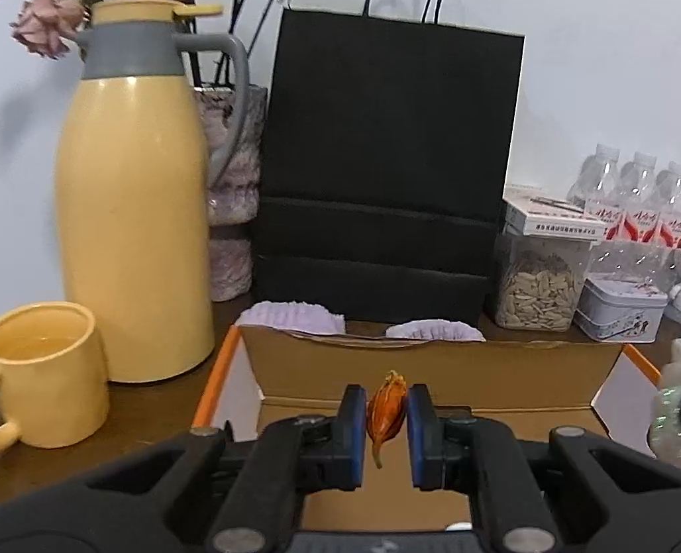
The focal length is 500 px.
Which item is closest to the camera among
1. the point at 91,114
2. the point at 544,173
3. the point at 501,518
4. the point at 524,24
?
the point at 501,518

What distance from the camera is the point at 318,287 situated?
538 mm

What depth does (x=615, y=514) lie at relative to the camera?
0.06 meters

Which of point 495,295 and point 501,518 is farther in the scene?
point 495,295

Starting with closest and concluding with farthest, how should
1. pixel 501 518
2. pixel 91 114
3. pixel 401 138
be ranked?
pixel 501 518, pixel 91 114, pixel 401 138

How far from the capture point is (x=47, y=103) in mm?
576

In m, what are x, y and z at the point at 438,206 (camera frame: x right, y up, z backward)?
(0.101, 0.073, -0.500)

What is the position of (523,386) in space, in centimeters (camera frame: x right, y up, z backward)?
(15.1, -9.2, -38.2)

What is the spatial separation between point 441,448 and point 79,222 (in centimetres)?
34.0

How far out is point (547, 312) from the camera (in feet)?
1.75

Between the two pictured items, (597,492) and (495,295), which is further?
(495,295)

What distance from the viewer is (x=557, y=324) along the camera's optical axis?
0.54 m

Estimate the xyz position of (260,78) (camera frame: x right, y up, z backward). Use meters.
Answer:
(-0.103, 0.243, -0.568)

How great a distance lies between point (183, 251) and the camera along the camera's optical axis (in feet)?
1.27

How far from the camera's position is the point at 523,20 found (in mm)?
522

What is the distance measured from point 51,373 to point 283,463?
27.7cm

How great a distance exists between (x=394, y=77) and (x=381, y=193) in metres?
0.12

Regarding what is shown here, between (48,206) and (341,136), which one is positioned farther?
(48,206)

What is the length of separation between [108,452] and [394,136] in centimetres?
38.6

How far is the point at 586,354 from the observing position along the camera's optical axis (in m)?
0.37

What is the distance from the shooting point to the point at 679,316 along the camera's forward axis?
23.29 inches

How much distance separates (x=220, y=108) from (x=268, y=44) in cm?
14.4

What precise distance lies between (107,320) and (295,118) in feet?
0.88
